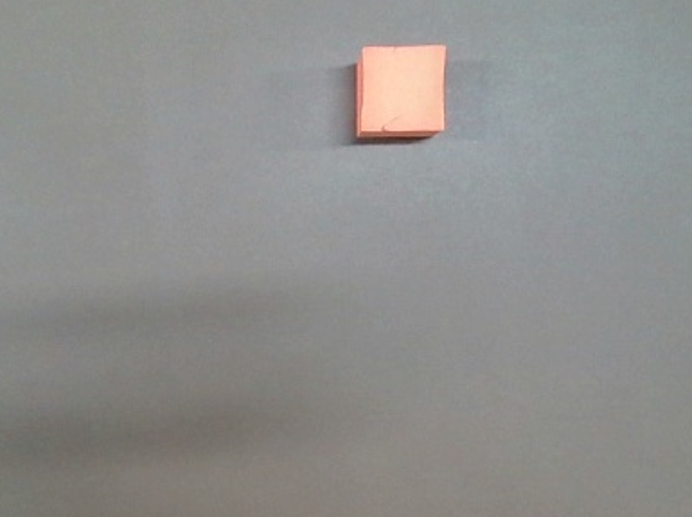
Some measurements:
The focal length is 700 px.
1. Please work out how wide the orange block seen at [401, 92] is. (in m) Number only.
0.067
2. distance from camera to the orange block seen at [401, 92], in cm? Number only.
52.2
